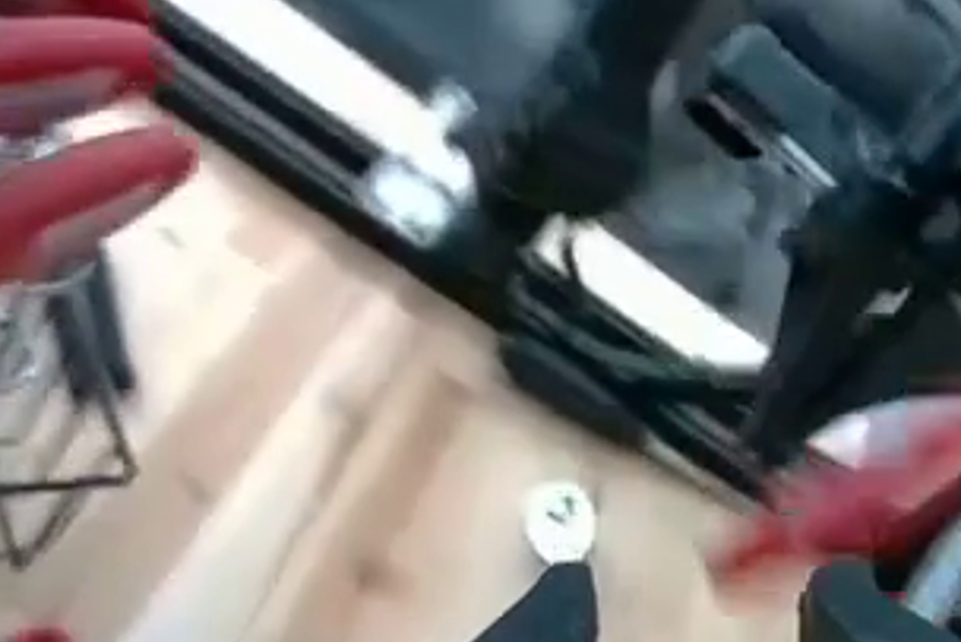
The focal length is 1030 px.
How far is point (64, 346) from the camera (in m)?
0.49
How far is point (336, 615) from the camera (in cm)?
49.2
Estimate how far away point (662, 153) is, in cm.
60.0
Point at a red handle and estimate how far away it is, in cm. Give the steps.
Position in the image: (39, 219)
Edges: (20, 166), (71, 260)
Span in pixels = √((71 - 20)² + (260 - 166)²) = 107 px
True span ≈ 1.9 cm
Depth = focal length × true span / span in pixels = 1030 × 1.9 / 107 = 18.3 cm
